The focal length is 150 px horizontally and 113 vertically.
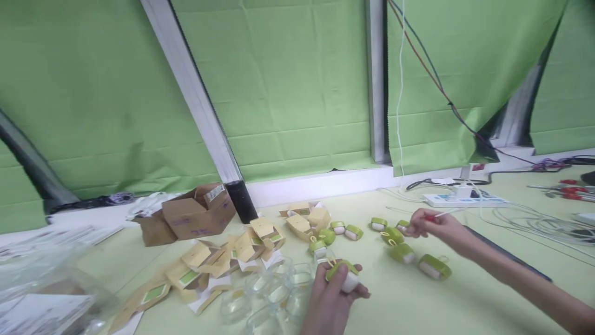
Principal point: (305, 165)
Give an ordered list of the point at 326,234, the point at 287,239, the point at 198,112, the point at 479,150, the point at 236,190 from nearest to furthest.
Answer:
the point at 326,234, the point at 287,239, the point at 236,190, the point at 198,112, the point at 479,150

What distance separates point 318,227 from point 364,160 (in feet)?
1.662

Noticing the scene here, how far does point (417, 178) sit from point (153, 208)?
116.1 cm

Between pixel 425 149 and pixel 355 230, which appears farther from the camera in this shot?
pixel 425 149

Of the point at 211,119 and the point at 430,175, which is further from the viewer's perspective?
the point at 430,175

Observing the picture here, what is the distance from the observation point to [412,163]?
76.7 centimetres

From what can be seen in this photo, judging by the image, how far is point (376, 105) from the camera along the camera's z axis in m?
0.674

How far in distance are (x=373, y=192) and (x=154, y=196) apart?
0.927m

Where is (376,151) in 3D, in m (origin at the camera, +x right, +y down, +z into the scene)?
(0.361, -0.094, 0.756)

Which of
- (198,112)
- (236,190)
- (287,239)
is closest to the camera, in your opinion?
(287,239)

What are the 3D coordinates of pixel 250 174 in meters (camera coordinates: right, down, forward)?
(-0.289, 0.059, 0.770)

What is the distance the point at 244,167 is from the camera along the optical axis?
2.477 ft

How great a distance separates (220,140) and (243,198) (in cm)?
35.4

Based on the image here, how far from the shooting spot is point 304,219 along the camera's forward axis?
0.497 meters

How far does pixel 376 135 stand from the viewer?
0.728m

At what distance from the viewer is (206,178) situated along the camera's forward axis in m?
0.759

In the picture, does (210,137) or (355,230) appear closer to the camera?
(355,230)

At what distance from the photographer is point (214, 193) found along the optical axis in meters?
0.552

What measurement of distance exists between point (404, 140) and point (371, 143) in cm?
17.7

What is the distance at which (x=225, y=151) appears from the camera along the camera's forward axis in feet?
2.216

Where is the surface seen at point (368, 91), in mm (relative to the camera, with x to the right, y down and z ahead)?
(282, -440, 665)

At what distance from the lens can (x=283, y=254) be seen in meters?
0.422

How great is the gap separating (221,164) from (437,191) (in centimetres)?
98.0
